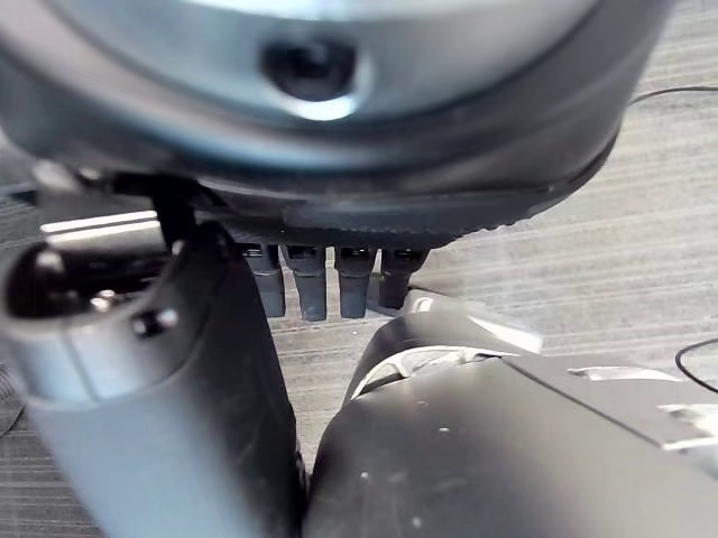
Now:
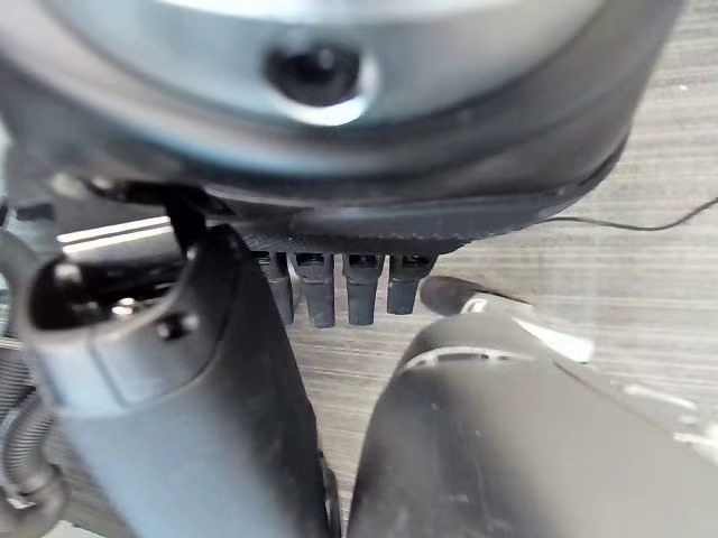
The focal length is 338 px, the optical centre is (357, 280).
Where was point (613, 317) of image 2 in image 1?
[533, 261]
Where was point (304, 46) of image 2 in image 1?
moved
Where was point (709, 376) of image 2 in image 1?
[621, 300]
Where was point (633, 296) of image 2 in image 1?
[547, 239]
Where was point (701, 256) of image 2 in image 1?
[599, 195]
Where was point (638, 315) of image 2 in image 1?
[554, 255]
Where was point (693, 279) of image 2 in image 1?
[595, 217]
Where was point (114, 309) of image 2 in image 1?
moved
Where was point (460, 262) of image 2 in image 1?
hidden
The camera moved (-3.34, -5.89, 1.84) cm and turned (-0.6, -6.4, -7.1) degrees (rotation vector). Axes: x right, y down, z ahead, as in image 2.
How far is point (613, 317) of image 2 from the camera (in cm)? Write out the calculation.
Same point in image 1: (533, 261)
Lens distortion: small
With the camera's turn undone = (533, 261) rotated by (0.6, 6.4, 7.1) degrees = (585, 282)
Disparity in y = 282 - 317 = -35 px
Pixels from centre = 282 - 280 = 2 px
Depth = (focal length × move down - pixels from centre × move ahead) / disparity = (338 × (-5.89) - 2 × 1.84) / (-35) = (-1990.82 - 3.68) / (-35) = -1994.5 / (-35) = 57.0 cm
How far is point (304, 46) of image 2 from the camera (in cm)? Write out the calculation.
Same point in image 1: it moved, so can't triangulate
Depth ≈ 4.3 cm
